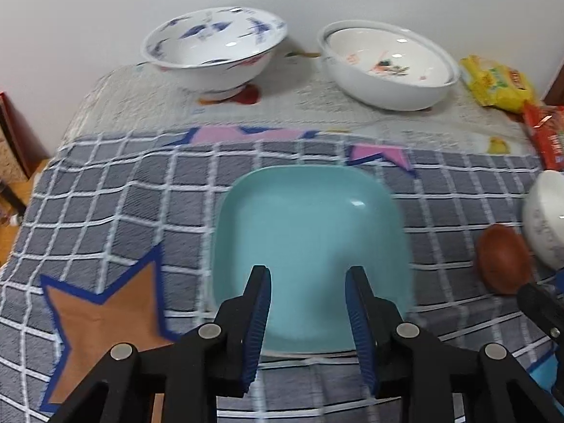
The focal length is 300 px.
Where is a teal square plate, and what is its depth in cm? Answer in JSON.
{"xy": [308, 222], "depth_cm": 24.6}
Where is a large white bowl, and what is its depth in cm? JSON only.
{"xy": [383, 65], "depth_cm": 42.7}
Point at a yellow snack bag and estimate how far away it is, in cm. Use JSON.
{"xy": [496, 84], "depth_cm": 38.5}
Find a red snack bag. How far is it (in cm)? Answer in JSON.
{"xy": [560, 134], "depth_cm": 33.3}
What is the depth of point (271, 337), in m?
0.20
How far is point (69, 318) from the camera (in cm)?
16.7
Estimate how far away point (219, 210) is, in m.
0.22
